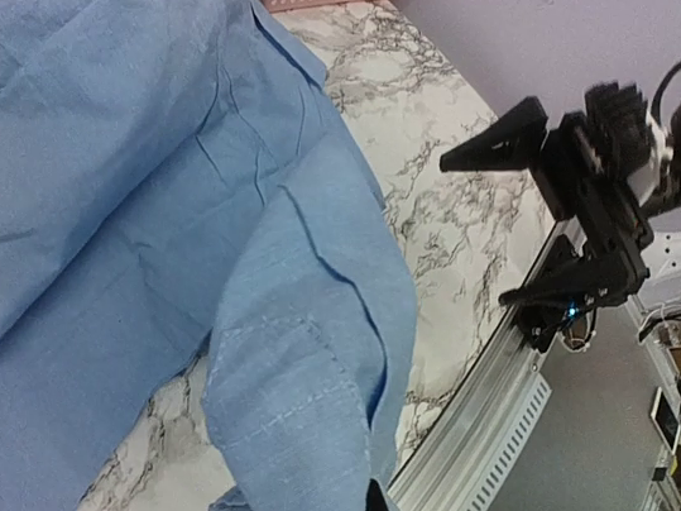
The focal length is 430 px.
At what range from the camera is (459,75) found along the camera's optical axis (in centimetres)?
61.2

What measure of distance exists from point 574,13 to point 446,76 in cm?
22.0

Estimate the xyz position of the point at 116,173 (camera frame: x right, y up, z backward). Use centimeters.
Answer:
(-16.5, 6.1, -28.2)

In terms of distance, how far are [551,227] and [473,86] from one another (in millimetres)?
260

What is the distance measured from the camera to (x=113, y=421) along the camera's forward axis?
28.5 cm

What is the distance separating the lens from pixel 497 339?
477mm

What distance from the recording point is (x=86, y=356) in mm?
292

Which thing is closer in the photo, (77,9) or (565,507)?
(77,9)

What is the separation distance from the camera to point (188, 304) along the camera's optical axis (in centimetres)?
33.6

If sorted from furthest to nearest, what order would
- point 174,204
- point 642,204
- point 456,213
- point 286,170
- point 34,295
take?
point 456,213 → point 286,170 → point 174,204 → point 34,295 → point 642,204

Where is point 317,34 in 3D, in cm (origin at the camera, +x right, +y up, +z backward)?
(-3.0, 28.9, -50.8)

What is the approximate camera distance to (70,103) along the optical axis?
0.260m

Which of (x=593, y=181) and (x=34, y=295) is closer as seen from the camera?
(x=593, y=181)

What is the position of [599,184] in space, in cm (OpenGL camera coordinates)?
(16.1, 4.6, -23.0)

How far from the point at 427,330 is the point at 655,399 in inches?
22.39

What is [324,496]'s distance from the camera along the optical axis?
2.85 inches

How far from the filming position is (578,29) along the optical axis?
0.490 meters

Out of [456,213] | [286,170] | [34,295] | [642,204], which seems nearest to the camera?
[642,204]

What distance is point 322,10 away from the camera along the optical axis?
20.84 inches

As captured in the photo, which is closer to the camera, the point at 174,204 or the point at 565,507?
the point at 174,204

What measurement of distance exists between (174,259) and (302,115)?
21.4 cm

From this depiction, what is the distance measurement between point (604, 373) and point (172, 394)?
0.606 meters

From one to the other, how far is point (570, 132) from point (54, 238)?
36.6 centimetres
